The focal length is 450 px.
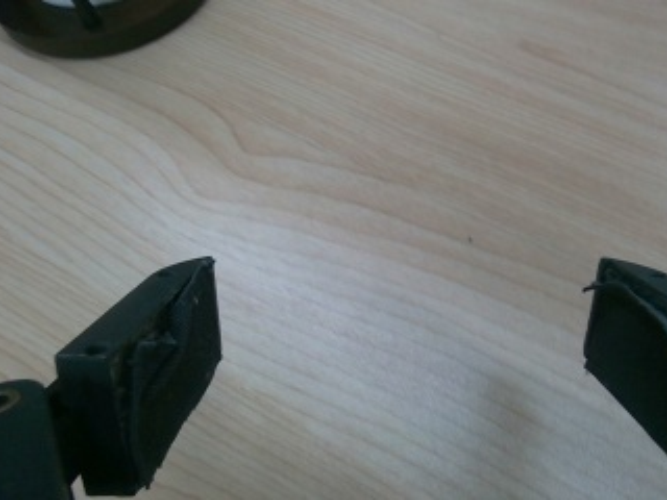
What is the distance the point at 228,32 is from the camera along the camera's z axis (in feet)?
0.703

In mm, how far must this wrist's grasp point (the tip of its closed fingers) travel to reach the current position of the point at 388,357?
39

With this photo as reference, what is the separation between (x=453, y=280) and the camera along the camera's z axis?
0.485ft

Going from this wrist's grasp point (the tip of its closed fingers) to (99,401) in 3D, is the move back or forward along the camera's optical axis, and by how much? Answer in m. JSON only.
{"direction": "back", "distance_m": 0.049}

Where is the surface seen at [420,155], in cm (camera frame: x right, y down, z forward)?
(3.3, -3.6, 17.1)

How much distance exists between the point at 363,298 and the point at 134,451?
0.092 metres

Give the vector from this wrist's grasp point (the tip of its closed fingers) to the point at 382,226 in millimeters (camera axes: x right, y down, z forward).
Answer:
(1, -15, 48)

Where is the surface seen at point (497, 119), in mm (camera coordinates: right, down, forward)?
(65, -52, 175)

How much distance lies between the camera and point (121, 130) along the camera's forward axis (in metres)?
0.193

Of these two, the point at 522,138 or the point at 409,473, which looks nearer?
the point at 409,473

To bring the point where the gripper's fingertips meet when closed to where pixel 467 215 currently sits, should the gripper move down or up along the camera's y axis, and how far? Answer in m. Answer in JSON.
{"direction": "up", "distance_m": 0.019}

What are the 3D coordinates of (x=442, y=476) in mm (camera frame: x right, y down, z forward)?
(30, 63, 123)

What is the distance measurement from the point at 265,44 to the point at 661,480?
21.7 cm

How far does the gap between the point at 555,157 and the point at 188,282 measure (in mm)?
142

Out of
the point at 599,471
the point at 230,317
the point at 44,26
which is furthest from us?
the point at 44,26

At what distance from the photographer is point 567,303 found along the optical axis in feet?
0.459

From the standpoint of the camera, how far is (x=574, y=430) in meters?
0.124

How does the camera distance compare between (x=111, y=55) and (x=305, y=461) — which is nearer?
(x=305, y=461)

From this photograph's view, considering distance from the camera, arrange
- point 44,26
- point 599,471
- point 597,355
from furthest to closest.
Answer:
point 44,26
point 599,471
point 597,355

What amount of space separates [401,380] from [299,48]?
0.151m

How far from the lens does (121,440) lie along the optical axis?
6.4 cm

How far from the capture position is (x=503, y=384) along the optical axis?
132mm

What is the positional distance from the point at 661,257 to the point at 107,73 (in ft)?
0.772

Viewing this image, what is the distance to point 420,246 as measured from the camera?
0.154m

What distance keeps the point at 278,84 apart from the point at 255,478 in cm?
15.1

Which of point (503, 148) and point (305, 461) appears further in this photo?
point (503, 148)

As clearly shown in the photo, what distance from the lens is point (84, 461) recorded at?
6.5cm
